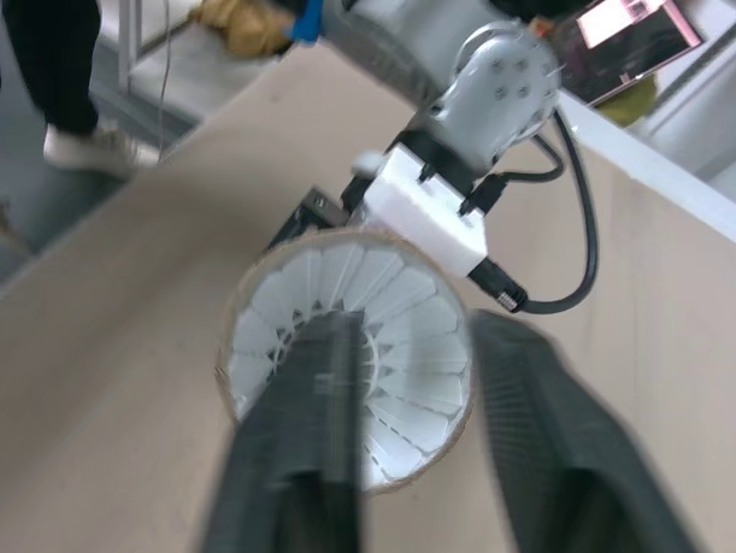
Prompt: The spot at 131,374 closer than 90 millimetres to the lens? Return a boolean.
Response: false

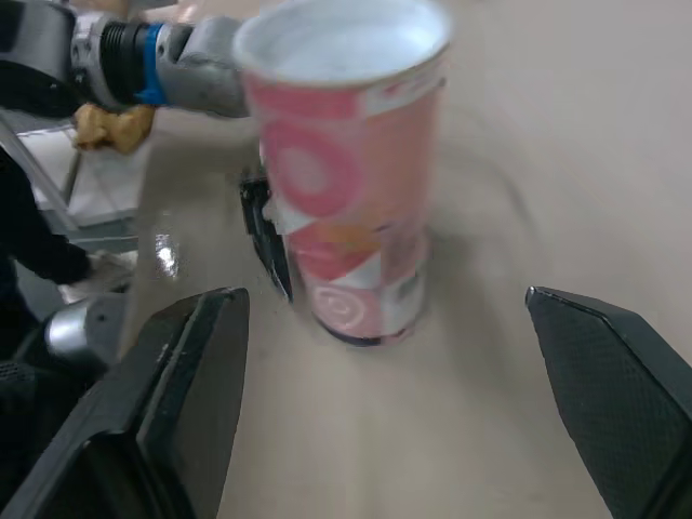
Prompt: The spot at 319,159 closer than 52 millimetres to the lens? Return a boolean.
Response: false

